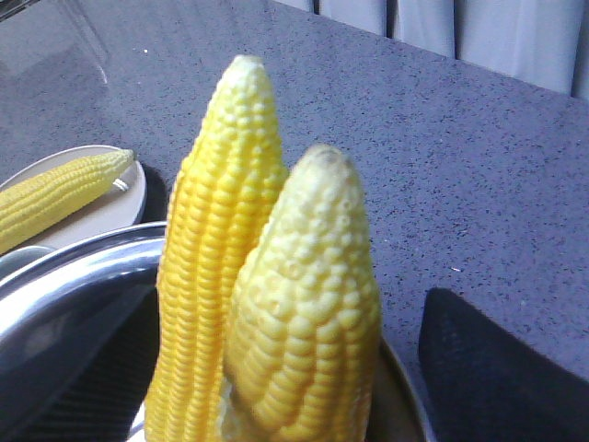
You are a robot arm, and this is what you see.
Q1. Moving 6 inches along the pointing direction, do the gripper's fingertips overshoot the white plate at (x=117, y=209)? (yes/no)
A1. No

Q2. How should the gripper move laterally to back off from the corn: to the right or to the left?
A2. right

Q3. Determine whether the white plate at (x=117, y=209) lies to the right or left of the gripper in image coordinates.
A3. left

